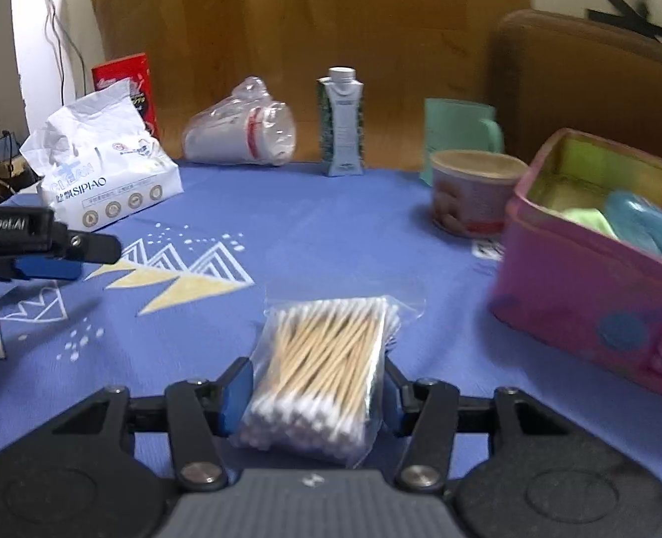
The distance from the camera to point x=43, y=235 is 13cm.
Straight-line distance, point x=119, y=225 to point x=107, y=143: 10cm.
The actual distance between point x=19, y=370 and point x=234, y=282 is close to 16cm.
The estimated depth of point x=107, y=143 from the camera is 33cm.
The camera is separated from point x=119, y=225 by 32cm.
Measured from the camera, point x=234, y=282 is 23cm away.
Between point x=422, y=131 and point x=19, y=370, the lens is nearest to point x=19, y=370.
